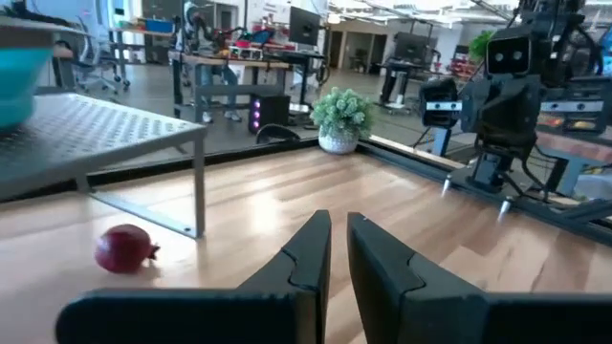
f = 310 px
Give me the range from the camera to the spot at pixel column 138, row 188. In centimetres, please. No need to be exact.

Its depth is about 46 centimetres.

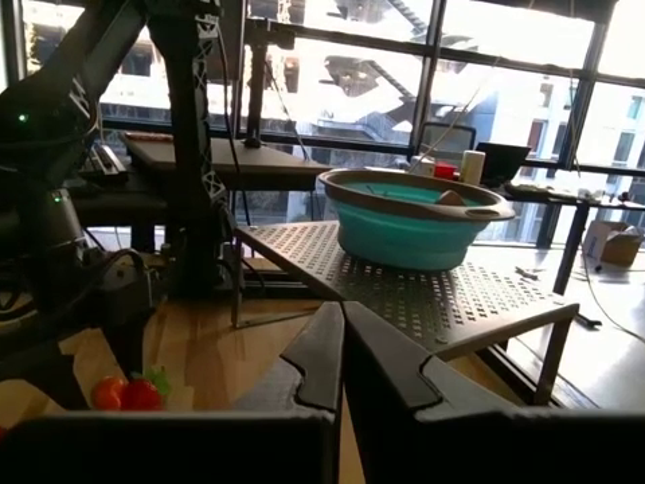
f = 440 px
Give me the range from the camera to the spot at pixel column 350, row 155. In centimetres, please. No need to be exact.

Its depth is about 347 centimetres.

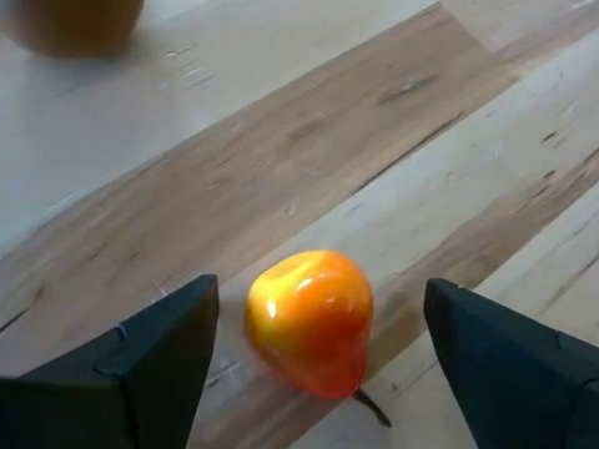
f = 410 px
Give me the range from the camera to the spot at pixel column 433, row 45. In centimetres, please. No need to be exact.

Its depth is about 15 centimetres.

